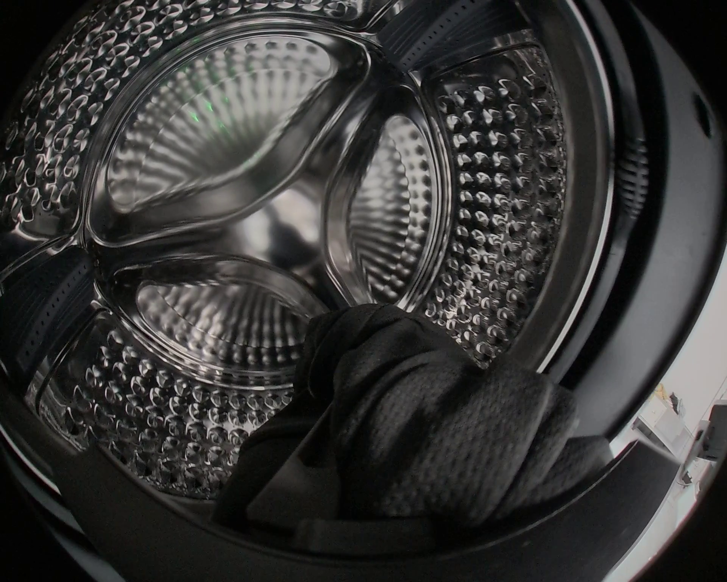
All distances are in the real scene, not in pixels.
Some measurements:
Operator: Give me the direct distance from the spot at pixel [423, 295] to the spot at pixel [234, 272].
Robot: ~27.5 cm
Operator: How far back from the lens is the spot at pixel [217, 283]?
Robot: ~17.8 cm
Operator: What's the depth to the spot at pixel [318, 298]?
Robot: ~23.6 cm
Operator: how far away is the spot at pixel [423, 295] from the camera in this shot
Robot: ~32.2 cm
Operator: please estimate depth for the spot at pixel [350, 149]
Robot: ~17.6 cm
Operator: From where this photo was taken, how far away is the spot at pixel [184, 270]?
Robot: ~16.0 cm
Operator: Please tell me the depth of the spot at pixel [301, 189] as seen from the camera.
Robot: ~17.2 cm
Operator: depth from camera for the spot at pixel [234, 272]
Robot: ~18.3 cm
